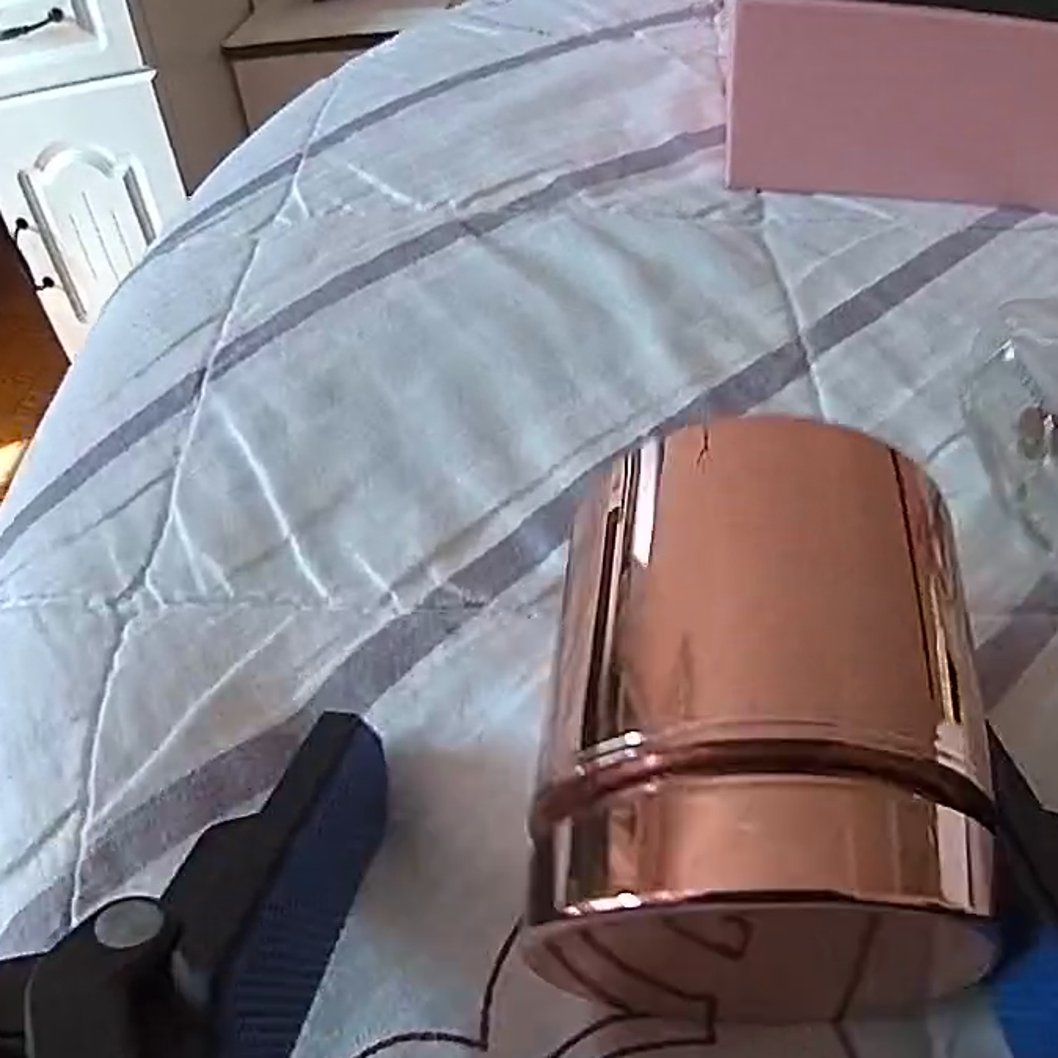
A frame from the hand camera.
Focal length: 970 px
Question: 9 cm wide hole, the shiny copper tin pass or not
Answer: yes

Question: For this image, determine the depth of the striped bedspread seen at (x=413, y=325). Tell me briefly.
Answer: The depth is 16.6 cm.

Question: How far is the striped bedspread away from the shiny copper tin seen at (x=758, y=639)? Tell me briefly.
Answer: My estimate is 10.4 cm.

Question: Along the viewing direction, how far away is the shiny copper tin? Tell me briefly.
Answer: It's about 8.6 cm away.

